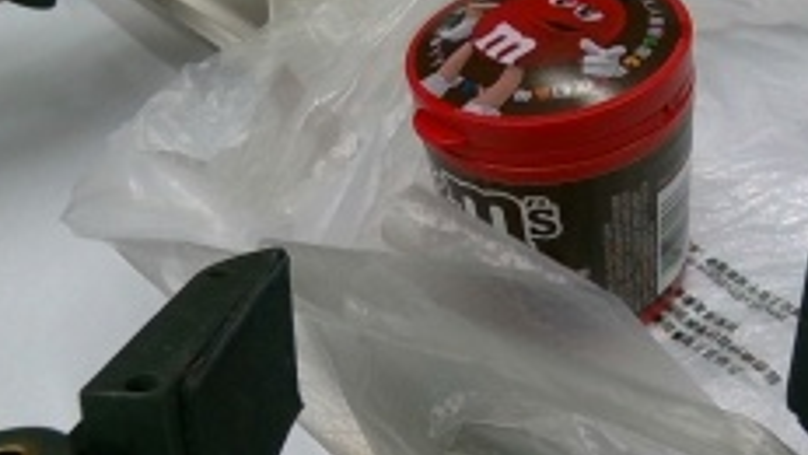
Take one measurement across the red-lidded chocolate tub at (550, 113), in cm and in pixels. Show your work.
Actual size: about 6.0 cm
Opposite edges: (417, 131), (689, 144)
Size in the image = sqrt((689 - 417)^2 + (144 - 131)^2) = 272 px
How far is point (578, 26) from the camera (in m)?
0.166
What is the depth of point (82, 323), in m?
0.244
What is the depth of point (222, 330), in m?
0.079
